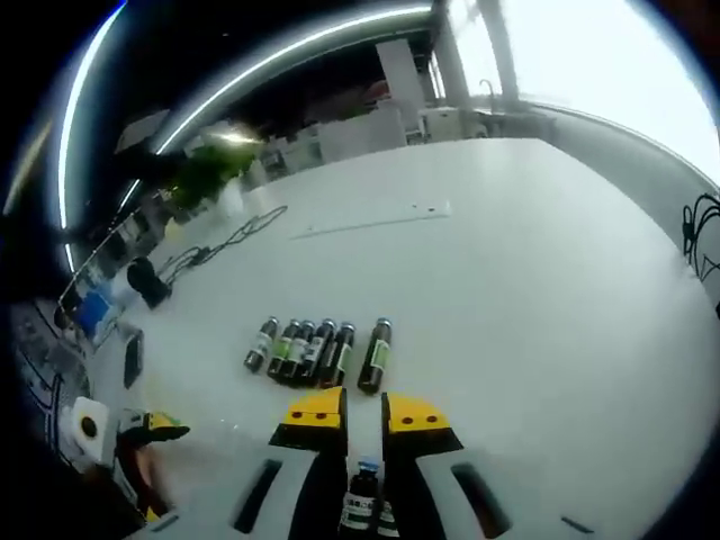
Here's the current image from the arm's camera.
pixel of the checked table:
Not in view
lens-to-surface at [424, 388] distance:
167 mm
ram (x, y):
Can't see any ram
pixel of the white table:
[529, 293]
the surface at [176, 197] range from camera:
582 mm
